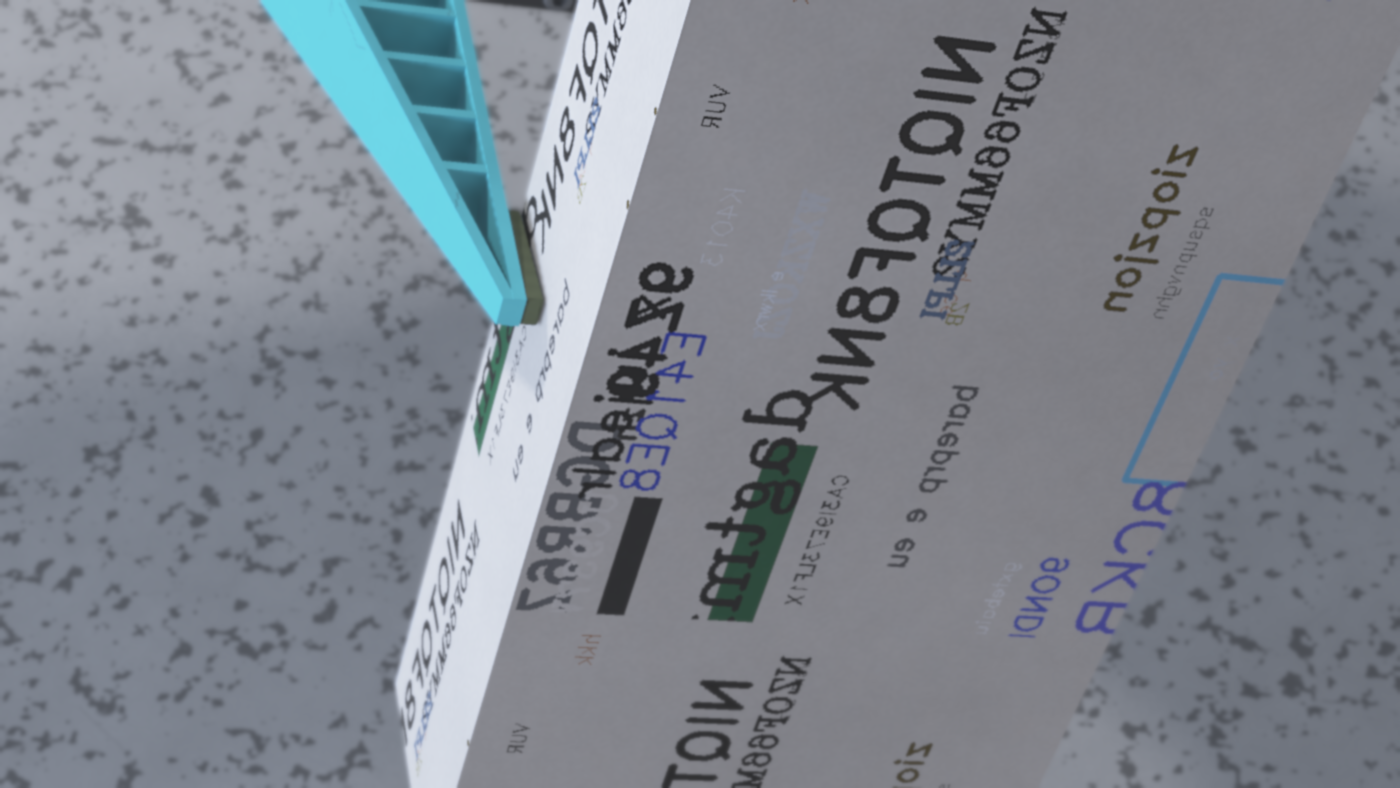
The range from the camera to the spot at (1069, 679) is 14.4in.
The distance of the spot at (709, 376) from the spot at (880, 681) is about 2.5in.
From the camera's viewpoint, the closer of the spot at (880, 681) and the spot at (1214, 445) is the spot at (880, 681).
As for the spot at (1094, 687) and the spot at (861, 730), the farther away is the spot at (1094, 687).
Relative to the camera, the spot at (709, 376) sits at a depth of 12.5in.
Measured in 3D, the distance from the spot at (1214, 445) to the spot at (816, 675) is 9.6in.
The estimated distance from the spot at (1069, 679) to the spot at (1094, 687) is 6.7in.
